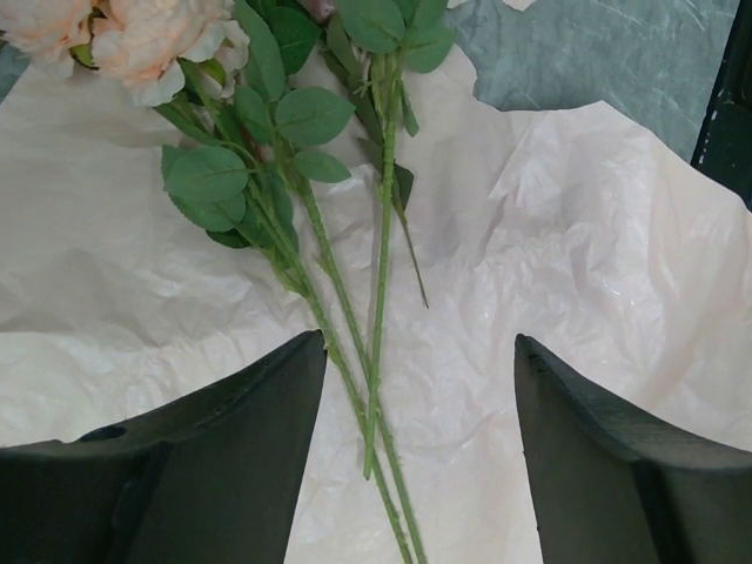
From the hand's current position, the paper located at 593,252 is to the right.
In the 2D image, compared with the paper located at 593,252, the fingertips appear lower.
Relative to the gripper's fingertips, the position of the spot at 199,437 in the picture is lower.
